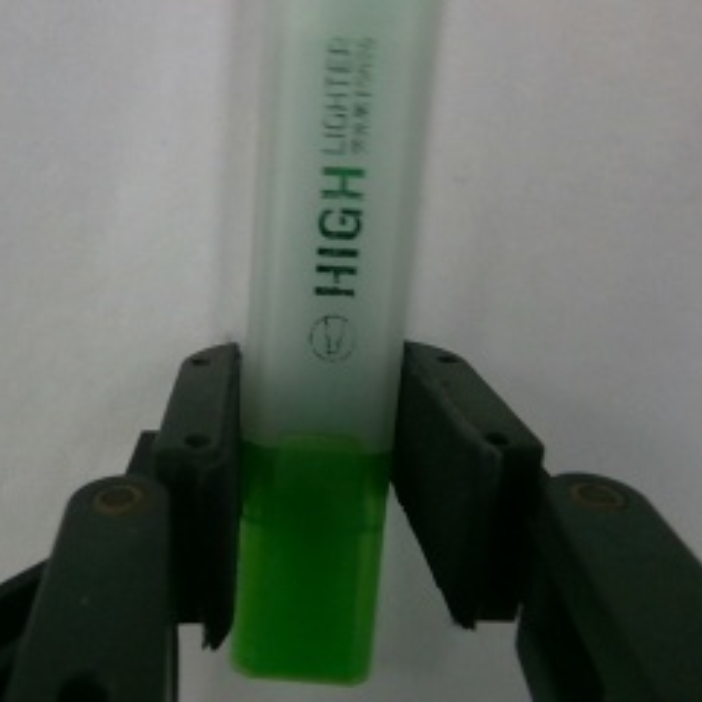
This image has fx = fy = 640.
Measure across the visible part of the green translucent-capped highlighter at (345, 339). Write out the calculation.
Actual span ≈ 2.0 cm
Edge pixels: (251, 333), (402, 343)
Span in the image = sqrt((402 - 251)^2 + (343 - 333)^2) = 151 px
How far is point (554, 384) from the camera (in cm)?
10.7
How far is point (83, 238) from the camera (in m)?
0.108
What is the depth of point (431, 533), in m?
0.080
